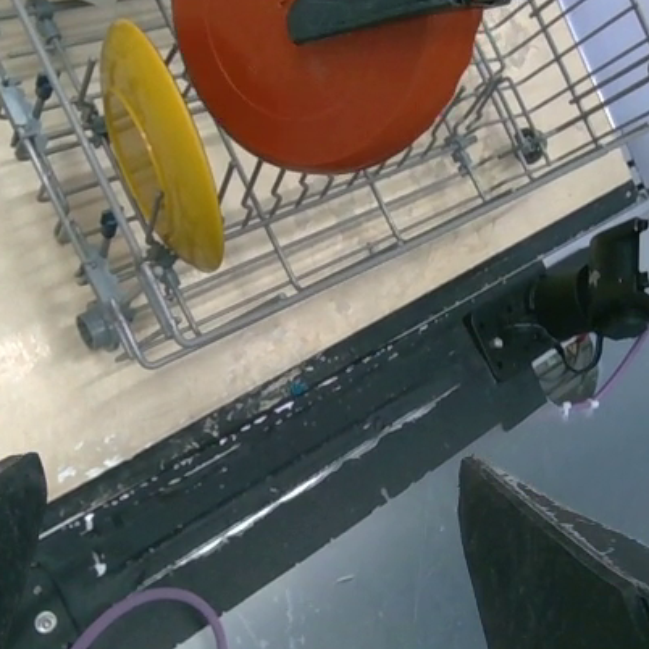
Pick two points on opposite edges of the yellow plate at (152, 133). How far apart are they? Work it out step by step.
Physical size: about 13.9 cm
Edges: (110, 30), (206, 270)
Size in the image = sqrt((206 - 110)^2 + (270 - 30)^2) = 258 px
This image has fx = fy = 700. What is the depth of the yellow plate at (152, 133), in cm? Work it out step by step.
Depth = focal length * physical size / size in the image = 700 * 13.9 / 258 = 37.7 cm
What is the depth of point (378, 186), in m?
0.620
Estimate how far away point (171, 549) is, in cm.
48.5
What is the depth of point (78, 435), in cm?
47.1
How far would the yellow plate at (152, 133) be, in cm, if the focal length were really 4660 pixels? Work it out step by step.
Depth = focal length * physical size / size in the image = 4660 * 13.9 / 258 = 251.1 cm
